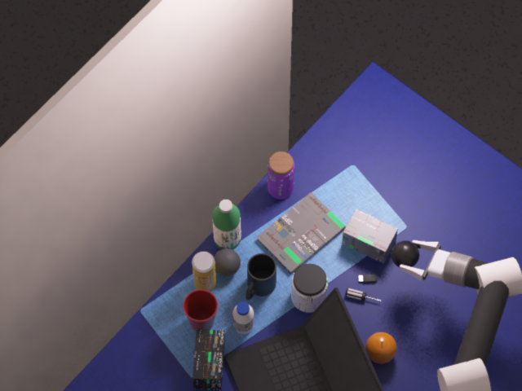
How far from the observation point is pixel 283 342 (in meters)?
4.045

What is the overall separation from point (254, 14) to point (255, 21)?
0.130 feet

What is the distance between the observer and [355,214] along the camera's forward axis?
4.120 metres

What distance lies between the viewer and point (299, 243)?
415.0 centimetres

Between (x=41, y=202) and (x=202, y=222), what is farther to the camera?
(x=202, y=222)

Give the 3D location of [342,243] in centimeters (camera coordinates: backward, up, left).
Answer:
(-416.0, -11.6, -19.8)

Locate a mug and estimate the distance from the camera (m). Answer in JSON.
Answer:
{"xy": [261, 275], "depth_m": 4.126}

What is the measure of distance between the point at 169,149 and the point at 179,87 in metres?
0.261

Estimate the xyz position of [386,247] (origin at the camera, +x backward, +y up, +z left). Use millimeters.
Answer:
(-4083, -124, -300)

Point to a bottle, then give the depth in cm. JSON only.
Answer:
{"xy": [243, 318], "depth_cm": 398.8}

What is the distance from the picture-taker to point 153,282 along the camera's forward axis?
16.396ft

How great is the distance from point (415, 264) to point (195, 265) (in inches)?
20.34

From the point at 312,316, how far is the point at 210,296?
0.805 ft

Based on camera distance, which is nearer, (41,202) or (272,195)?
(41,202)

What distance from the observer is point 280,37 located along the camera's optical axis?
4.574 meters

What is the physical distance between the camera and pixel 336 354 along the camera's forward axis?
395.3cm

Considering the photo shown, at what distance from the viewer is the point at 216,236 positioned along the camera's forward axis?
161.81 inches

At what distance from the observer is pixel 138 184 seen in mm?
4394
